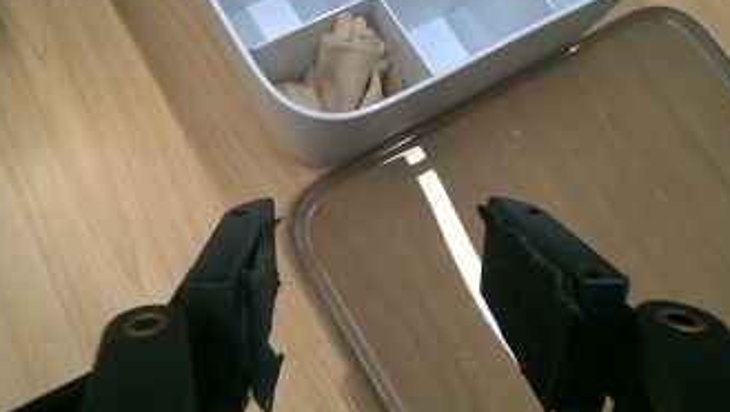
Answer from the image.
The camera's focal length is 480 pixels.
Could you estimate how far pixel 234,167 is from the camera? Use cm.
26.9
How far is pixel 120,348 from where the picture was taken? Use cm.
6.1
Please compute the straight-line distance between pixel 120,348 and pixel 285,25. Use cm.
26.5
